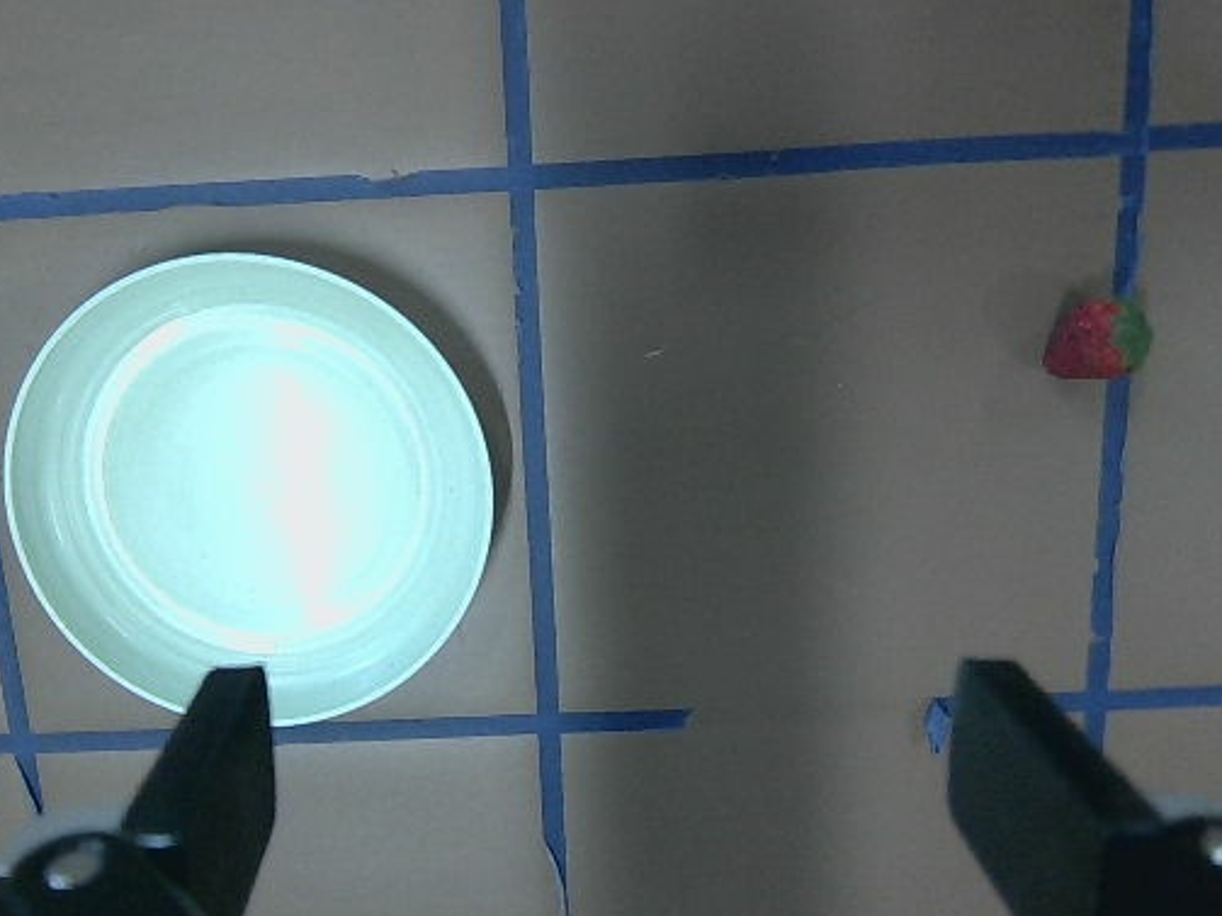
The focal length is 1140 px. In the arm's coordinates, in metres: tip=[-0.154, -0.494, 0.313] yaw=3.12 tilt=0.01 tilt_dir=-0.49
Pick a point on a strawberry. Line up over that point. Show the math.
Strawberry: at (1099, 338)
Where the gripper would land: (579, 360)
Gap right in the picture ≈ 0.195 m
Gap up in the picture ≈ 0.009 m
Picture right, in the arm's axes = (cos(yaw), sin(yaw)) = (cos(3.12), sin(3.12)) = (-1.000, 0.022)
Picture up, in the arm's axes = (-sin(yaw), cos(yaw)) = (-0.022, -1.000)
Move = gap right × picture right + gap up × picture up = 0.195 × (-1.000, 0.022) + 0.009 × (-0.022, -1.000) = (-0.195, -0.005) m
New position = tip + move = (-0.154, -0.494) + (-0.195, -0.005) = (-0.349, -0.499) m
Length of the move = √((-0.195)² + (-0.005)²) = 0.195 m
Lined up to begin with (within 0.02 m)? 0.195 ≥ 0.02, so no
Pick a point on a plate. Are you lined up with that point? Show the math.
Plate: at (251, 472)
Where the gripper would land: (579, 360)
Gap right in the picture ≈ -0.136 m
Gap up in the picture ≈ -0.044 m
Picture right, in the arm's axes = (cos(yaw), sin(yaw)) = (cos(3.12), sin(3.12)) = (-1.000, 0.022)
Picture up, in the arm's axes = (-sin(yaw), cos(yaw)) = (-0.022, -1.000)
Move = gap right × picture right + gap up × picture up = -0.136 × (-1.000, 0.022) + (-0.044) × (-0.022, -1.000) = (0.137, 0.041) m
New position = tip + move = (-0.154, -0.494) + (0.137, 0.041) = (-0.017, -0.453) m
Length of the move = √(0.137² + 0.041²) = 0.143 m
Lined up (within 0.02 m)? 0.143 ≥ 0.02, so no
